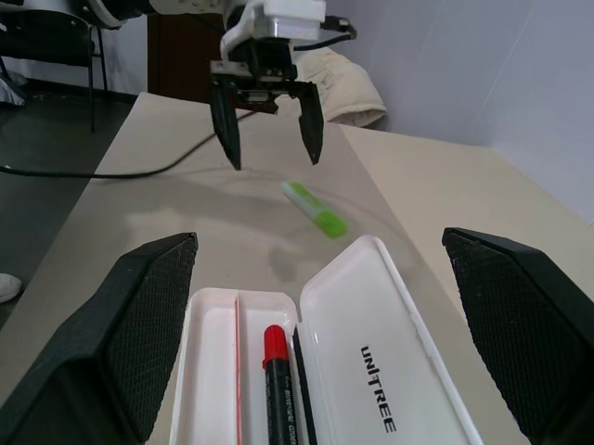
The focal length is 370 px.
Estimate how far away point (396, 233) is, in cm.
44.7
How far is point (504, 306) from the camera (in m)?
0.07
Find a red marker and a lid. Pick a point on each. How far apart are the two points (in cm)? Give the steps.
Red marker: pixel (279, 387), depth ≈ 23.5 cm
Lid: pixel (382, 388), depth ≈ 19.8 cm
Difference across the image ≈ 5.9 cm
Depth difference = 23.5 − 19.8 = 3.7 cm
Distance = √(difference across the image² + depth difference²) = √(5.9² + 3.7²) = 7.0 cm
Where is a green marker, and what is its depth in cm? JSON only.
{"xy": [325, 218], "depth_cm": 43.6}
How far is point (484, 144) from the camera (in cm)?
84.0
